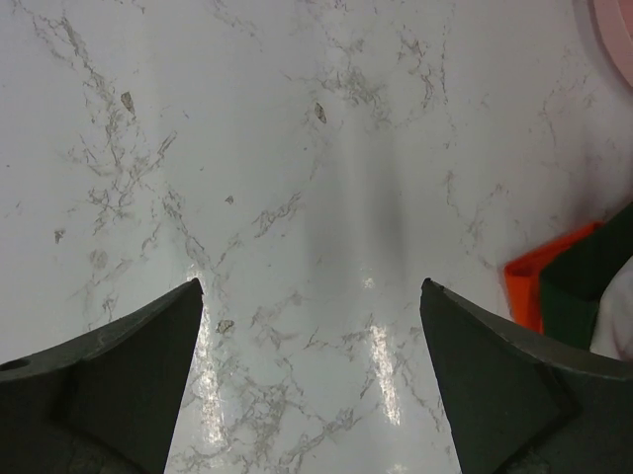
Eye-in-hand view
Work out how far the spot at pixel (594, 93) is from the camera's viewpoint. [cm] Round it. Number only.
24
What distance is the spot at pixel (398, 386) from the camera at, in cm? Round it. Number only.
24
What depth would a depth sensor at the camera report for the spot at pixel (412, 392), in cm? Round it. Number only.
24
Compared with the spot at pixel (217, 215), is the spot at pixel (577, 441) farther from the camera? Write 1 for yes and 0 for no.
0
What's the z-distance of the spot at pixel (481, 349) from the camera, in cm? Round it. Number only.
10
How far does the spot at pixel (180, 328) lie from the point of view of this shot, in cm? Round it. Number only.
13
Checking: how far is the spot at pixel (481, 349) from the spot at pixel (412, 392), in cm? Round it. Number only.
16
